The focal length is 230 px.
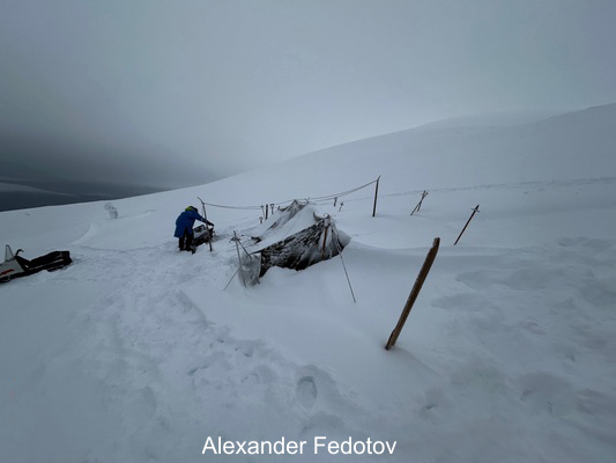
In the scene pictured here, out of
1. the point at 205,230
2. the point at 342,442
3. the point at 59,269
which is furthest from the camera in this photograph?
the point at 205,230

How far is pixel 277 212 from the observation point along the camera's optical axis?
28.0ft

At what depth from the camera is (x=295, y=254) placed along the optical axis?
5.02 metres

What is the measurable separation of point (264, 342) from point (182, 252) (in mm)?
5695

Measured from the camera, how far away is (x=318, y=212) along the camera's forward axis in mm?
6272

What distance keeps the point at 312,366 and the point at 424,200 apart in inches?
396

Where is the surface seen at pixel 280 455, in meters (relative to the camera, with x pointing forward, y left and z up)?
(2.11, 0.26, -2.08)

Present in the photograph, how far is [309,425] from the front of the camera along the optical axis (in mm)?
2302

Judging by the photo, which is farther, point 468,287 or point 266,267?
point 266,267

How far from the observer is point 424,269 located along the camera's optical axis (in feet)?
8.48

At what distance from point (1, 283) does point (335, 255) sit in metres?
9.25

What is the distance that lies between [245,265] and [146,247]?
6426mm

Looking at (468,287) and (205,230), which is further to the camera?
(205,230)

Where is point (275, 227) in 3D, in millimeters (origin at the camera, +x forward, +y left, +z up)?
(7667, 1112, 105)

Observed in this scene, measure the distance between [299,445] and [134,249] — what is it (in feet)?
30.9

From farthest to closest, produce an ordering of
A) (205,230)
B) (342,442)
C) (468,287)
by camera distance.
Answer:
(205,230) > (468,287) > (342,442)

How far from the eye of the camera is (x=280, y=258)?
16.4ft

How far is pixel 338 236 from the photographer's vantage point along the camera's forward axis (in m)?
5.26

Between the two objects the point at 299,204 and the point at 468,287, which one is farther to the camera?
the point at 299,204

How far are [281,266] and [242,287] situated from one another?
941 millimetres

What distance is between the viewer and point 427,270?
251 centimetres

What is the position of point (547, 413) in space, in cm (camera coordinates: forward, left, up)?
(234, -225, -173)

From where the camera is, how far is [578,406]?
2350 millimetres
